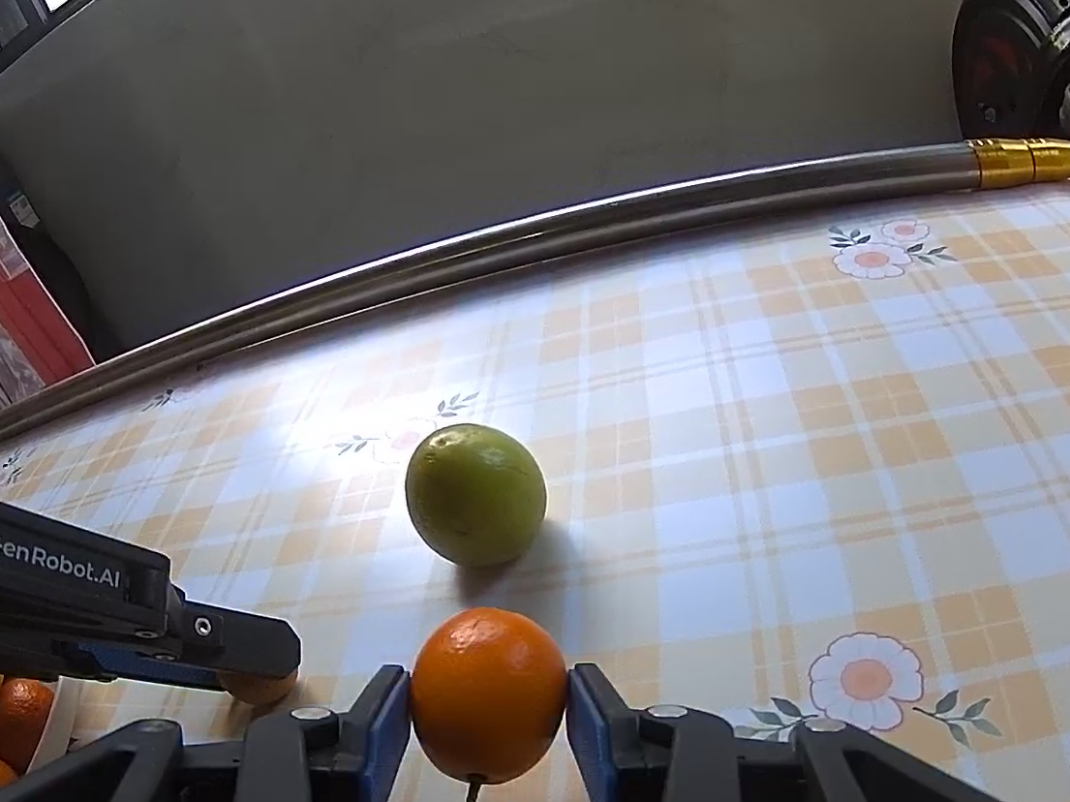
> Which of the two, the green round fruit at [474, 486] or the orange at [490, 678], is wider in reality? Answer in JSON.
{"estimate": "green round fruit"}
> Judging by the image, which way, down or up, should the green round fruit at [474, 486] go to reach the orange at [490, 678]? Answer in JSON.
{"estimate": "down"}
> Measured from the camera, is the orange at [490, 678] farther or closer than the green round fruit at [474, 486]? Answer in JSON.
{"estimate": "closer"}
